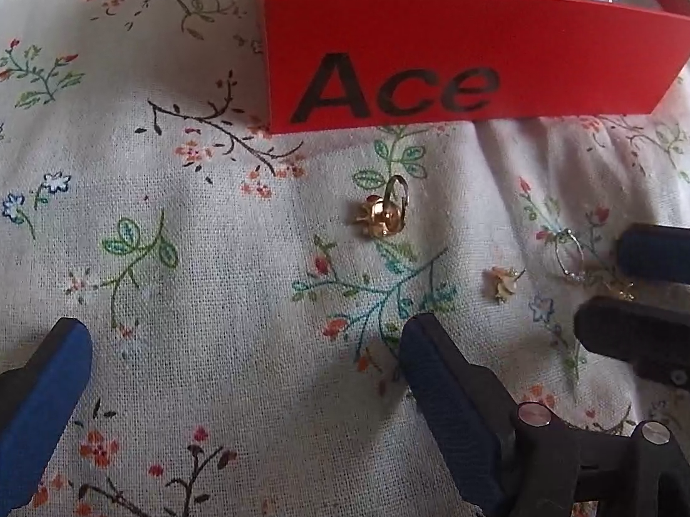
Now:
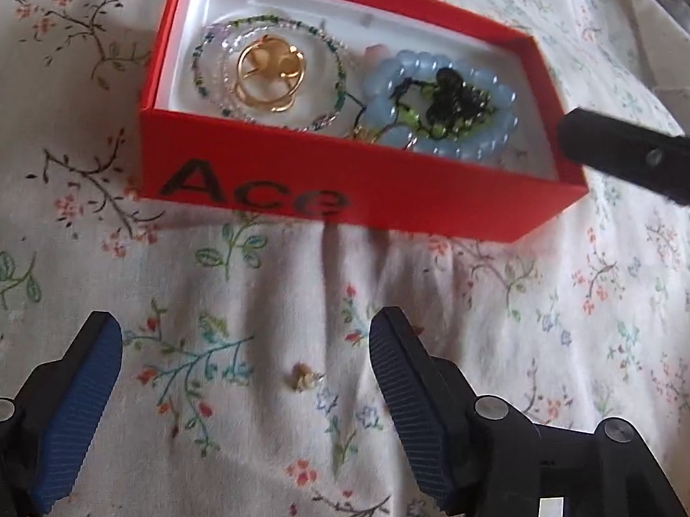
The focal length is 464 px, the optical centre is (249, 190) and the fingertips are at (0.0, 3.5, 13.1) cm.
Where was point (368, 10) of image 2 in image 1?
out of view
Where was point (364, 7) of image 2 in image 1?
out of view
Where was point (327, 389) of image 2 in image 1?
[538, 296]
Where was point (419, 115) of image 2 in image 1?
out of view
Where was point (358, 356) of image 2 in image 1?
[555, 255]
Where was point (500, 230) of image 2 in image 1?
[639, 96]
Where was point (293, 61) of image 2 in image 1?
out of view
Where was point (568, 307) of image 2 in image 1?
out of view
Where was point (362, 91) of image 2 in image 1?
out of view
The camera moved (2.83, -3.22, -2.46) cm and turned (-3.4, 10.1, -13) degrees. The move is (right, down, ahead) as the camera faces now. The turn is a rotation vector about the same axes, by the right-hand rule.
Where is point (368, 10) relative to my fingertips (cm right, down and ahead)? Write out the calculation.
In image 1: out of view, so can't triangulate
Estimated depth: about 19.5 cm
Right of the camera: about 5.4 cm
Down from the camera: about -8.2 cm
From the fingertips = (right, down, depth) - fingertips = (5.4, -8.2, 19.5) - (0.0, 3.5, 13.1) = (5.4, -11.7, 6.4) cm
Is that point where the fingertips would close? no
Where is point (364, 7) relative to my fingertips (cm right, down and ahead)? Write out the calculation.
In image 1: out of view, so can't triangulate
Estimated depth: about 19.6 cm
Right of the camera: about 5.3 cm
Down from the camera: about -8.4 cm
From the fingertips = (right, down, depth) - fingertips = (5.3, -8.4, 19.6) - (0.0, 3.5, 13.1) = (5.3, -11.9, 6.5) cm
Is that point where the fingertips would close? no
